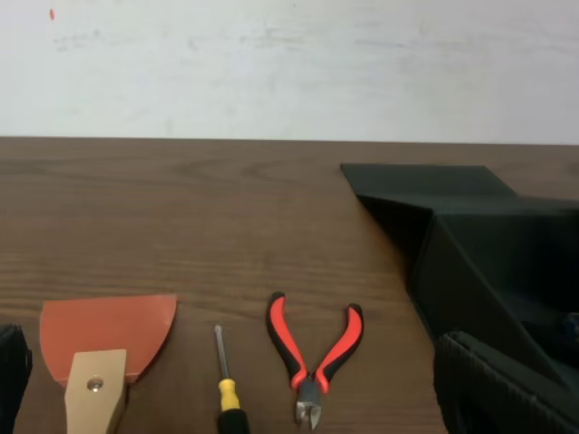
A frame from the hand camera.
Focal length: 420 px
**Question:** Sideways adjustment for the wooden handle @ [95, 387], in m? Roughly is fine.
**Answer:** left: 0.09 m

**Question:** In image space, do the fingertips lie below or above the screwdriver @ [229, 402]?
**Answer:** above

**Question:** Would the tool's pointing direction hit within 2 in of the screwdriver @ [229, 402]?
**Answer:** nope

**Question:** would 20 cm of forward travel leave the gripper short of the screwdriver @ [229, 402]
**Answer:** nope

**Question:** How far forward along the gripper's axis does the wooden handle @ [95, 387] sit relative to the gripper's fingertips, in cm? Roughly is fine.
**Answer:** 11 cm

